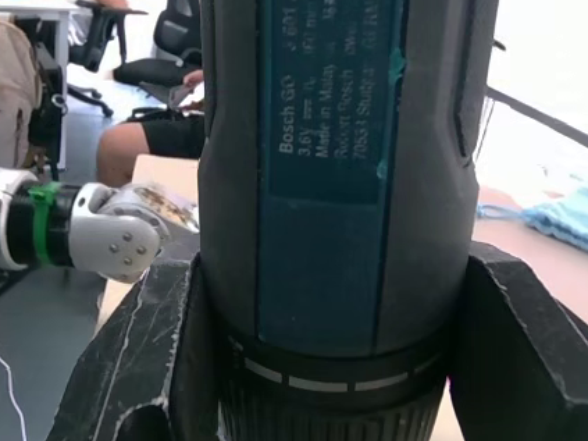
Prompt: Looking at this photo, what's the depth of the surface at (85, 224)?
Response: It's 342 millimeters away.

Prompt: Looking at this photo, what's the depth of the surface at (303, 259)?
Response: It's 67 millimeters away.

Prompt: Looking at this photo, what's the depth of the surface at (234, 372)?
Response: It's 81 millimeters away.

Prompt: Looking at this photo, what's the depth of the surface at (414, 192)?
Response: It's 63 millimeters away.

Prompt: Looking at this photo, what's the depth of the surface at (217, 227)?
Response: It's 71 millimeters away.

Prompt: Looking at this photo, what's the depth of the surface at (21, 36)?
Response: It's 1155 millimeters away.

